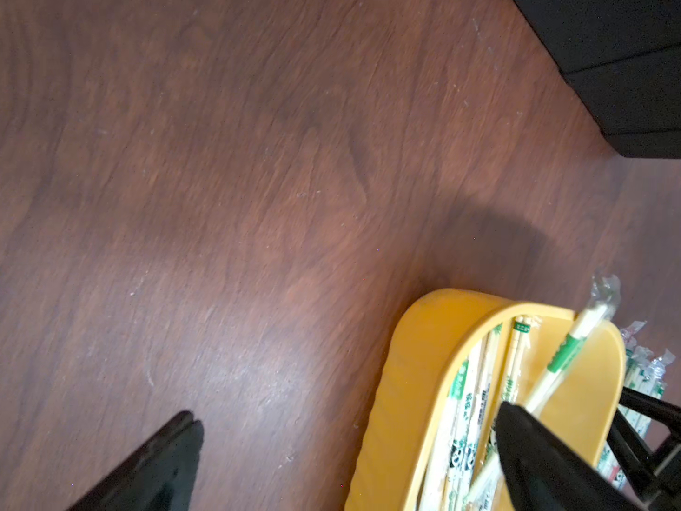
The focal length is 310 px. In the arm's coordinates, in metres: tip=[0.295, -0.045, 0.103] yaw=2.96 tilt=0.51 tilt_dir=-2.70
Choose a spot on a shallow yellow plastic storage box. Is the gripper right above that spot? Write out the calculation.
Shallow yellow plastic storage box: pixel (447, 321)
Spot straight below the gripper: (289, 306)
Gap right in the picture ≈ 0.073 m
Gap up in the picture ≈ -0.005 m
Picture right, in the arm's axes = (cos(yaw), sin(yaw)) = (cos(2.96), sin(2.96)) = (-0.984, 0.181)
Picture up, in the arm's axes = (-sin(yaw), cos(yaw)) = (-0.181, -0.984)
Move = gap right × picture right + gap up × picture up = 0.073 × (-0.984, 0.181) + (-0.005) × (-0.181, -0.984) = (-0.071, 0.018) m
Target = tip + move = (0.295, -0.045) + (-0.071, 0.018) = (0.224, -0.027) m
Length of the move = √((-0.071)² + 0.018²) = 0.073 m
Lined up (within 0.02 m)? 0.073 ≥ 0.02, so no
